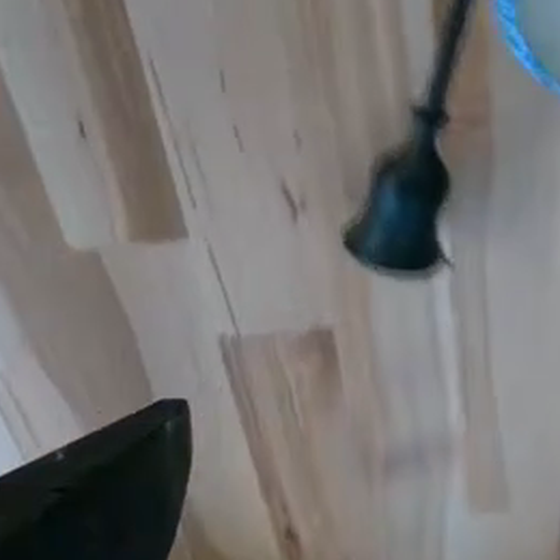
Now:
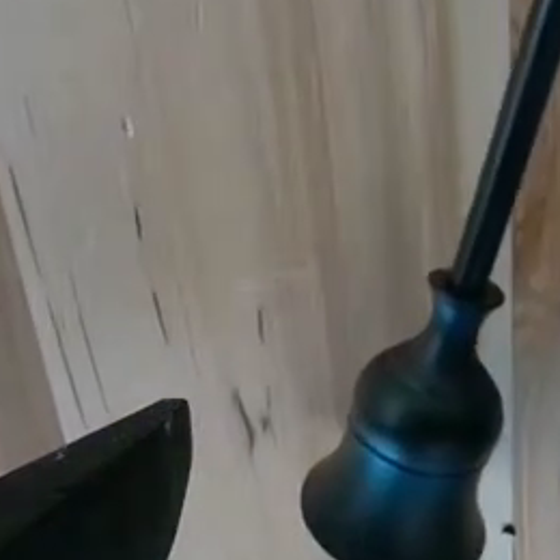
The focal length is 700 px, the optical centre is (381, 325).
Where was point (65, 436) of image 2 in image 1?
[185, 217]
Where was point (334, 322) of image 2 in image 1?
[339, 138]
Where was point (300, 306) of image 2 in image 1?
[318, 130]
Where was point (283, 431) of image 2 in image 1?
[312, 212]
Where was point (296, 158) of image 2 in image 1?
[312, 41]
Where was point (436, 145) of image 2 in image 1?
[391, 29]
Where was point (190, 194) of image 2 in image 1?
[252, 65]
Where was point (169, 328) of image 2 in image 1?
[243, 147]
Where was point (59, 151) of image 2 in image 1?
[176, 43]
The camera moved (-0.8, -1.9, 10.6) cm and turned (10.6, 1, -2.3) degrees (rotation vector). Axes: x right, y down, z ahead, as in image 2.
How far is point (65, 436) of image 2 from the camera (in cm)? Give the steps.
In image 1: (185, 217)
Lens distortion: small
With the camera's turn undone = (185, 217) rotated by (-10.6, -1, 2.3) degrees = (176, 339)
Parallax in x = 176 - 65 = 111 px
Pixels from centre = 176 - 381 = -205 px
Depth = (focal length · move right - pixels from centre · move ahead) / parallax = (700 · (-0.8) - (-205) · 10.6) / 111 = (-560 - (-2173)) / 111 = 1613 / 111 = 14.5 cm
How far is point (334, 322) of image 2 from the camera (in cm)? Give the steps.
In image 1: (339, 138)
Lens distortion: small
With the camera's turn undone = (339, 138) rotated by (-10.6, -1, 2.3) degrees = (333, 270)
Parallax in y = 270 - 322 = -52 px
Pixels from centre = 270 - 325 = -55 px
Depth = (focal length · move down - pixels from centre · move ahead) / parallax = (700 · (-1.9) - (-55) · 10.6) / (-52) = (-1330 - (-583)) / (-52) = -747 / (-52) = 14.4 cm
